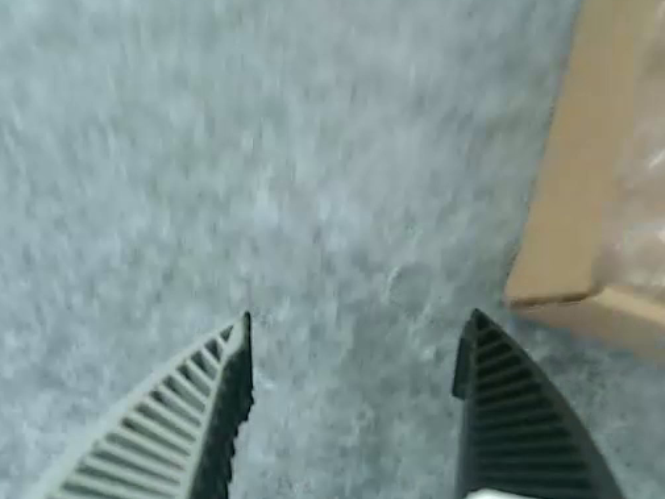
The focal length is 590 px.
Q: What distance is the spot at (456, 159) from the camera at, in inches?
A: About 7.4 in from the camera.
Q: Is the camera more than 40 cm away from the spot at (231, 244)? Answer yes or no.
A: No.
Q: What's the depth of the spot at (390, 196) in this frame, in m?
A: Estimated at 0.185 m.
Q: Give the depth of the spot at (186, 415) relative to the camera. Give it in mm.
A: 100 mm from the camera.
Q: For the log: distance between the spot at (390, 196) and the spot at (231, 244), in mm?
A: 51 mm or so.
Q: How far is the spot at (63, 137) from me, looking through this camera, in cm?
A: The depth is 17.7 cm.
